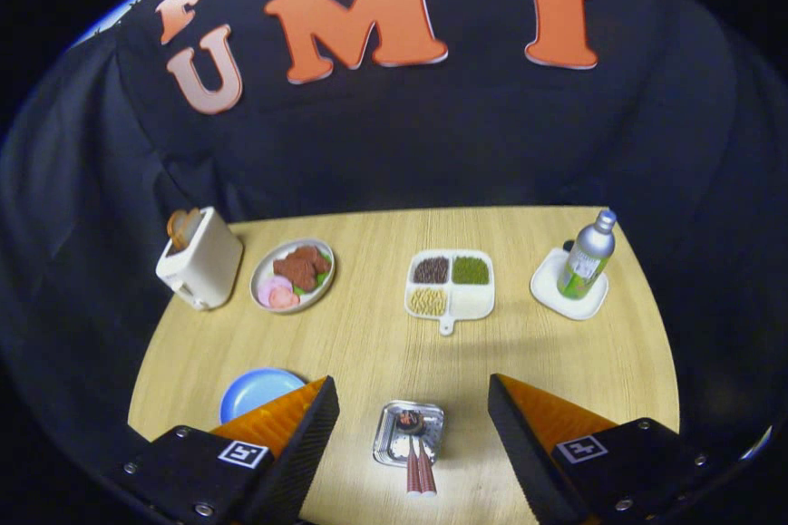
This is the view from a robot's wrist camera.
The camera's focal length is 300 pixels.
The answer for where the blue plate at x=265, y=384 is vertically in the image relative to the small green bottle is down.
Sliding the white divided dish at x=466, y=297 over to the blue plate at x=265, y=384 would move it in the image in this vertical direction: down.
The side of the image the small green bottle must move toward to reach the white divided dish at x=466, y=297 is the left.
If the blue plate at x=265, y=384 were picked up and set down at the small green bottle, it would have traveled across the image to the right.
